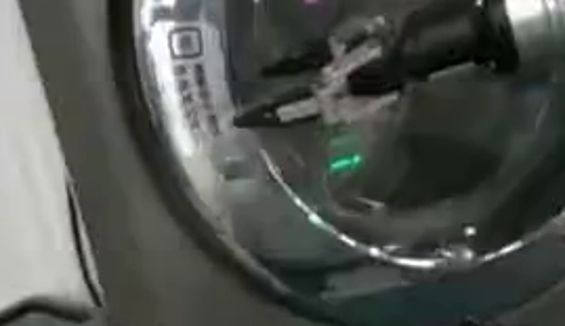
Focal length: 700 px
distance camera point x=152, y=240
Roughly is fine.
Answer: I'd estimate 55 cm.
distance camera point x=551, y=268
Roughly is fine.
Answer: I'd estimate 63 cm.
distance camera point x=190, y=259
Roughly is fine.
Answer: I'd estimate 56 cm.
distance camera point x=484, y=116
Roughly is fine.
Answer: I'd estimate 65 cm.
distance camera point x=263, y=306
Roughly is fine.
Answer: I'd estimate 58 cm.
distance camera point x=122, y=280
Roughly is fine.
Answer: I'd estimate 56 cm.
